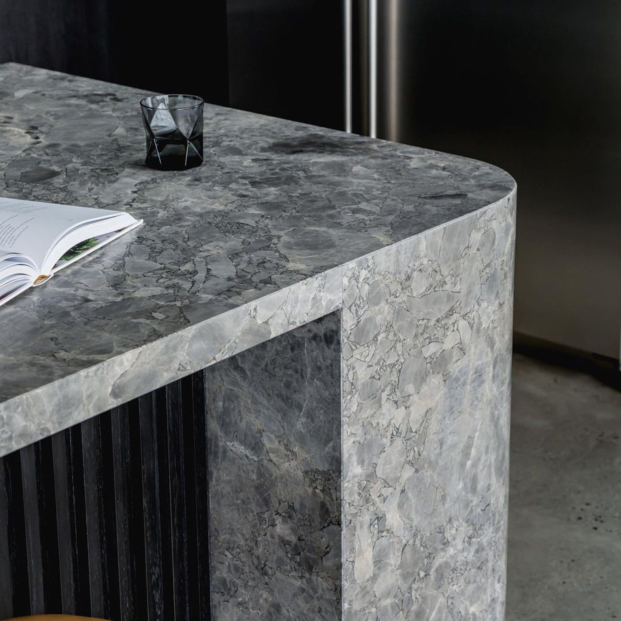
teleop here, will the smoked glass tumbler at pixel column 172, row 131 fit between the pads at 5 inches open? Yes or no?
Yes
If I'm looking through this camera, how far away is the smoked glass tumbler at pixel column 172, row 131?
1.928 meters from the camera.
